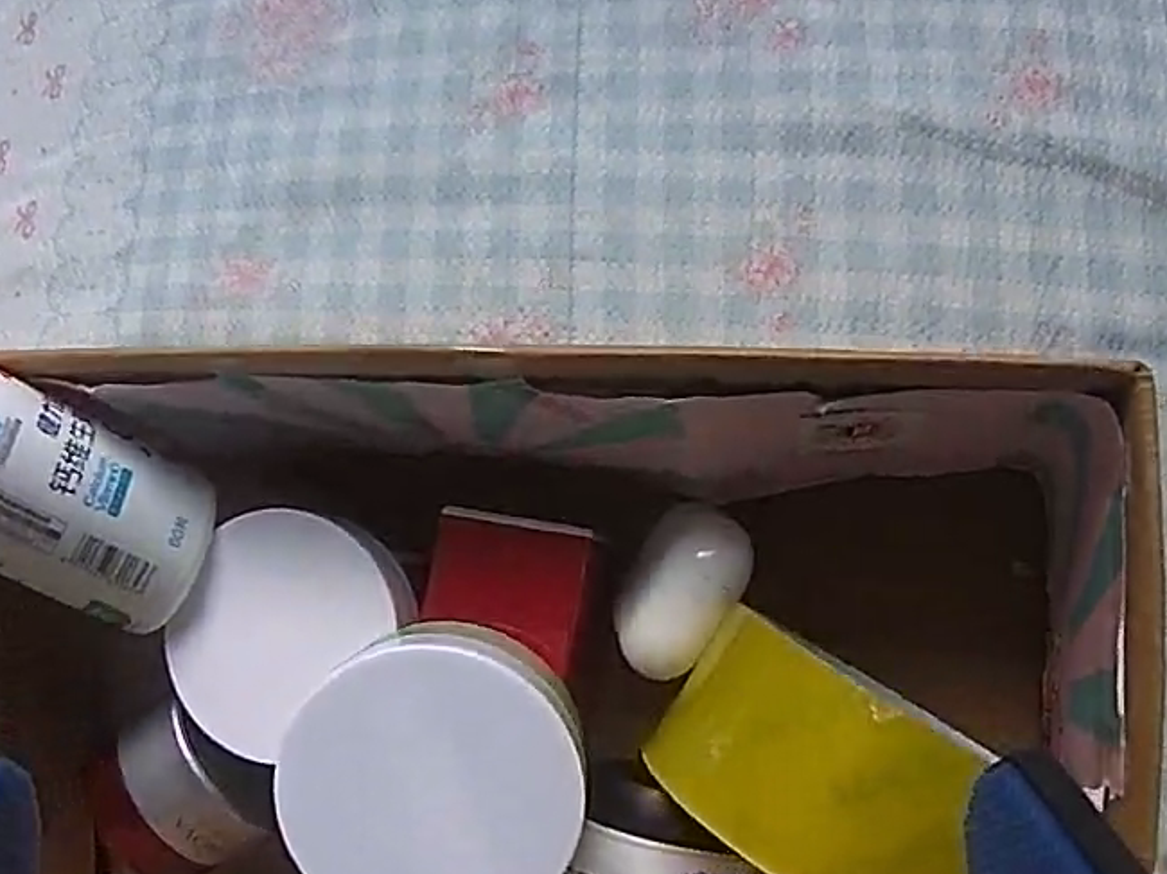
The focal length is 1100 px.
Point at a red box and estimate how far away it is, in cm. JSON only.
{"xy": [510, 580], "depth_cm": 28.1}
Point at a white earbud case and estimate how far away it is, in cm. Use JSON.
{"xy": [679, 585], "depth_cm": 25.6}
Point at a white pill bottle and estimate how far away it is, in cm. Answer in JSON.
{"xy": [27, 499], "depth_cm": 25.8}
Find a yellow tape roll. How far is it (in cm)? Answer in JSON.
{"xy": [824, 803], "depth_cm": 20.0}
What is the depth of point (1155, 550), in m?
0.180
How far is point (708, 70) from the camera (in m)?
0.321
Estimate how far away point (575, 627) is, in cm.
27.5
